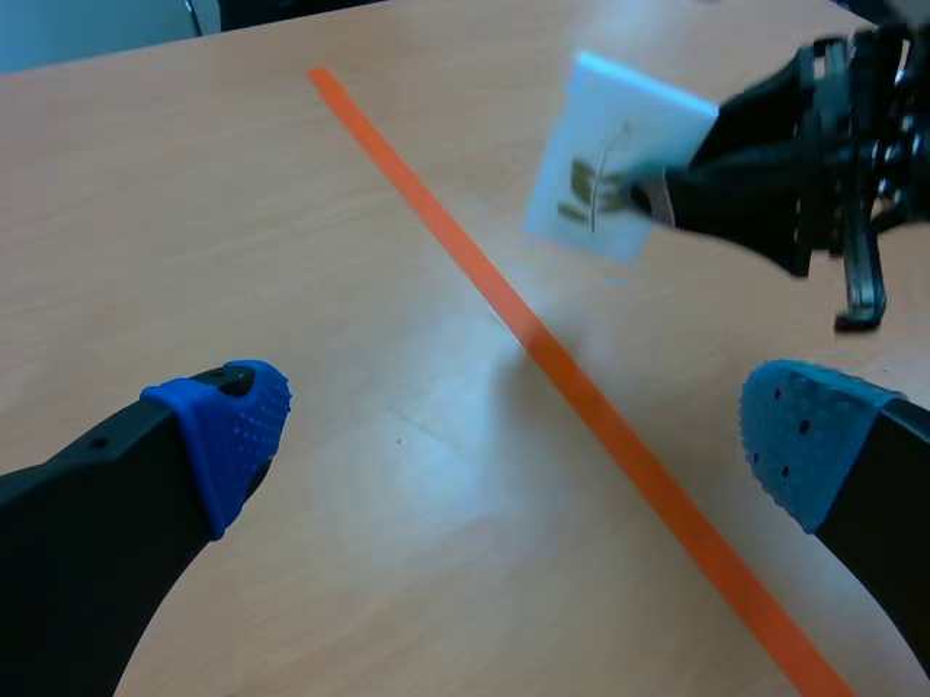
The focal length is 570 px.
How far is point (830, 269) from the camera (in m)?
0.367
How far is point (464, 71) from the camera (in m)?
0.464
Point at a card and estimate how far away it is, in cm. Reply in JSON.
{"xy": [625, 119], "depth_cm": 23.5}
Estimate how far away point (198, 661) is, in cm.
23.1
